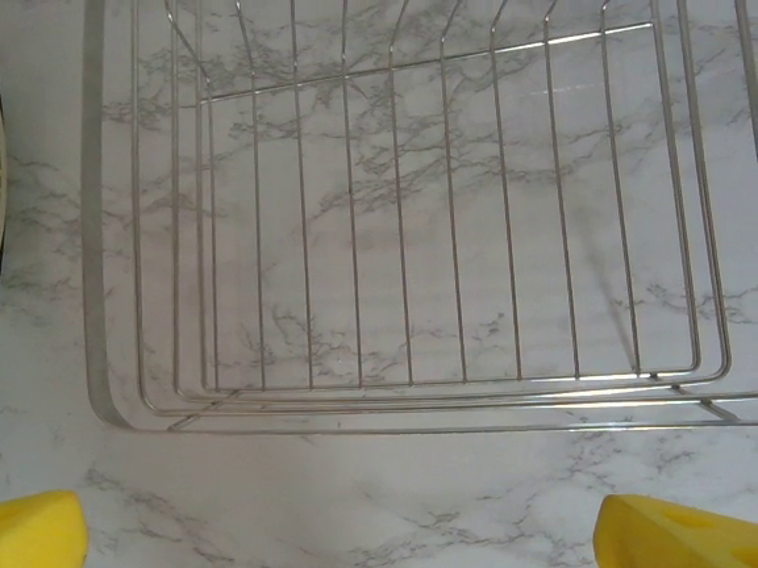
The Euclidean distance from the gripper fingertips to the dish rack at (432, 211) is 0.266 meters.
